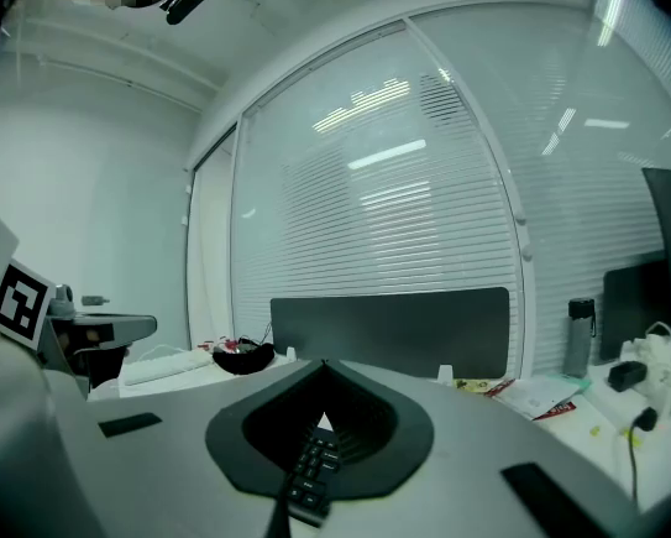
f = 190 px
How much distance separates the camera from the spot at 362,188?
=> 60.2 cm.
Checking: how far is the spot at 274,131 from my camera right now?
=> 87.6 cm.
What's the camera depth reading for the spot at 189,172?
=> 147.2 cm.
Which sits further from the lens, the spot at 219,288 or the spot at 426,115?
=> The spot at 219,288.
Camera distance of the spot at 412,345?
=> 46.5 cm.
